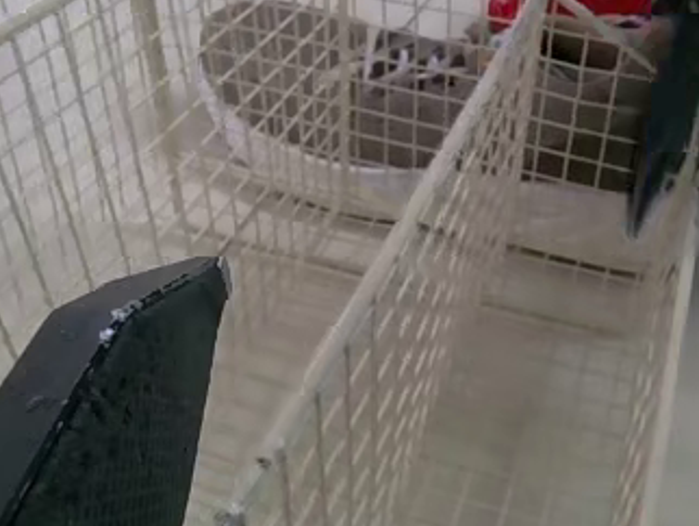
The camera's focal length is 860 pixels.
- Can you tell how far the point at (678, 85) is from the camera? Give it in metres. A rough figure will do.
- That's 0.25 m.
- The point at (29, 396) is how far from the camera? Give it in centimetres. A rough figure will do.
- Close to 7 cm.
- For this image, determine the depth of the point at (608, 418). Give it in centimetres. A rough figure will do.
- That's 32 cm.
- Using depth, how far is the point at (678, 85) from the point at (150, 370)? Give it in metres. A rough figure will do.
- It's about 0.22 m.
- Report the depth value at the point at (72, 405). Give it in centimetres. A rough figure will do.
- I'd say 7 cm.
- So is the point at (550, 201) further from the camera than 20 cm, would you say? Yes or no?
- Yes.
